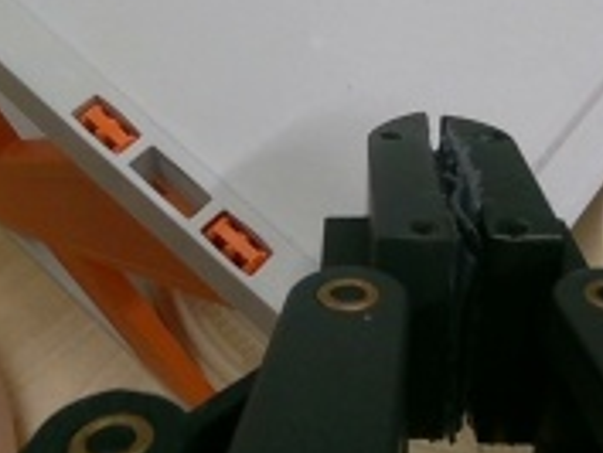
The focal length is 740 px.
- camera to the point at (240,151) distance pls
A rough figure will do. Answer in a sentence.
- I'd say 12 centimeters.
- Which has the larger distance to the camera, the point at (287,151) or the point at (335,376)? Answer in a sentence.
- I think the point at (287,151).
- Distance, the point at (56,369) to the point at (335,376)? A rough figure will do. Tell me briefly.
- roughly 22 centimeters
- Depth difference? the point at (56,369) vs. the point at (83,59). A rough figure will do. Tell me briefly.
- by 15 centimeters
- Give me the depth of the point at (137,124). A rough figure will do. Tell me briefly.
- Close to 11 centimeters.
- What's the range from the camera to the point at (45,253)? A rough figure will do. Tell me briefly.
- Roughly 27 centimeters from the viewpoint.
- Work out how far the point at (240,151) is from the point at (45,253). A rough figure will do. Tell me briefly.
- About 18 centimeters.
